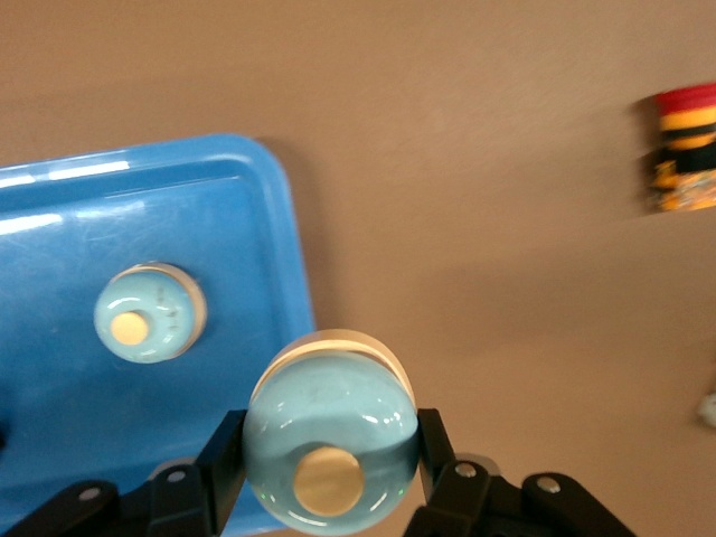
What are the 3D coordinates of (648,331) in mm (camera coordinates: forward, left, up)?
(324, -218, -46)

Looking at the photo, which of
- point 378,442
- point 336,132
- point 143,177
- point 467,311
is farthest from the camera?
point 467,311

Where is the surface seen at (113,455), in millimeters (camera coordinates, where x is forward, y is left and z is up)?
(313, 180, -135)

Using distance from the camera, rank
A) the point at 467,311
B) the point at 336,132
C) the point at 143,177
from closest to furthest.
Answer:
1. the point at 143,177
2. the point at 336,132
3. the point at 467,311

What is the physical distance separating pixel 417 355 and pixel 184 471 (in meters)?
0.221

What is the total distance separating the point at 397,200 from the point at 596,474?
0.274 meters

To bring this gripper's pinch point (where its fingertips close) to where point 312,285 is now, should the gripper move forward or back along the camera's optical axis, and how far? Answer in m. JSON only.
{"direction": "forward", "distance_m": 0.137}

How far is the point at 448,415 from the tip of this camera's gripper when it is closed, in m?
0.187

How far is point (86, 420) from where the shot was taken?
12.05 inches

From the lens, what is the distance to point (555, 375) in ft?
1.070

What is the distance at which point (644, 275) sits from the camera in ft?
1.036

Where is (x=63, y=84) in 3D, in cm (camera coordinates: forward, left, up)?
(26.5, 18.4, 11.5)

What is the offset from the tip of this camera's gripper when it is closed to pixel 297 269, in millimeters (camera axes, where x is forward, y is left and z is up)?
(102, 28, 60)

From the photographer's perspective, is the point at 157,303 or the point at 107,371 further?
the point at 107,371

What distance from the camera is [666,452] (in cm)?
34.6

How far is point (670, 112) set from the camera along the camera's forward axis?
0.892ft

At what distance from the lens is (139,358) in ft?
0.884

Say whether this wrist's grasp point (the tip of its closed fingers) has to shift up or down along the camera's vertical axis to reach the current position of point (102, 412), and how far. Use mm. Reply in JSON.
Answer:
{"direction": "down", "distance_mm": 42}

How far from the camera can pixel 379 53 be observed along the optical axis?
0.900 feet

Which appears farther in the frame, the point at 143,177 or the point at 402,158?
the point at 402,158

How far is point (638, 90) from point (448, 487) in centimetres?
30.3

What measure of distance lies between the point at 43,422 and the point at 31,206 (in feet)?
0.501

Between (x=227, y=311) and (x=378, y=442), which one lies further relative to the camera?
(x=227, y=311)

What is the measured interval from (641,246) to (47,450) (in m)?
0.453

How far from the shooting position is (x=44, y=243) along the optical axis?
28.1cm

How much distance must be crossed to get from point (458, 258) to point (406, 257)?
0.120ft

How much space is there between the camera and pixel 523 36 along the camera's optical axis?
27.8 centimetres
